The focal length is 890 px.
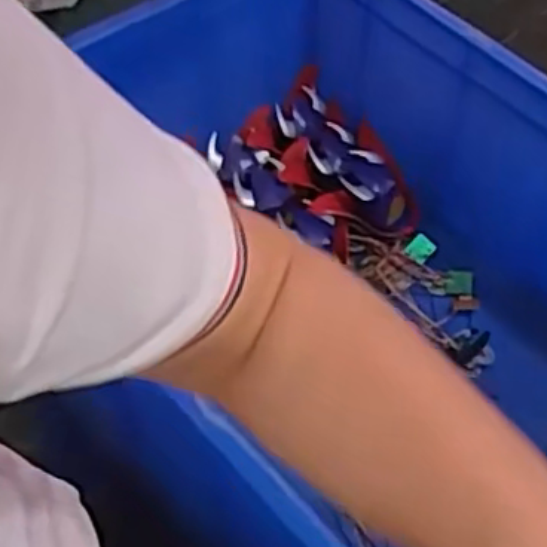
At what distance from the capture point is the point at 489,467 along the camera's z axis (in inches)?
11.72

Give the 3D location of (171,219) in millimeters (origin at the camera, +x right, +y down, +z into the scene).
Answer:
(-31, -17, 286)

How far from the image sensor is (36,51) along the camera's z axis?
0.250m

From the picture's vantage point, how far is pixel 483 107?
0.759 metres

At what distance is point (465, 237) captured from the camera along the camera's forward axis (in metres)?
0.837

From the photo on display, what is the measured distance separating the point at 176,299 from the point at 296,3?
62.6 centimetres

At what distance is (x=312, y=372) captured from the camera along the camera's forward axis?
32.0cm

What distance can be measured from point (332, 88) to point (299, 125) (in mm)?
50

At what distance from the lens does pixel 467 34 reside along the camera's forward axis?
2.396 feet

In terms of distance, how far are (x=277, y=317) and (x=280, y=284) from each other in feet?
0.041

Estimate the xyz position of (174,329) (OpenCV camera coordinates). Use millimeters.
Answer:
(-30, 18, 288)

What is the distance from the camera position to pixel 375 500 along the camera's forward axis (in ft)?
1.021

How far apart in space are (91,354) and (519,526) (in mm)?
146

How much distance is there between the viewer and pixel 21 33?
0.246 m

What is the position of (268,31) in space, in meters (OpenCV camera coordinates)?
(-0.003, -0.234, 0.868)

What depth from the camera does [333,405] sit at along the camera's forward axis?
0.314 metres
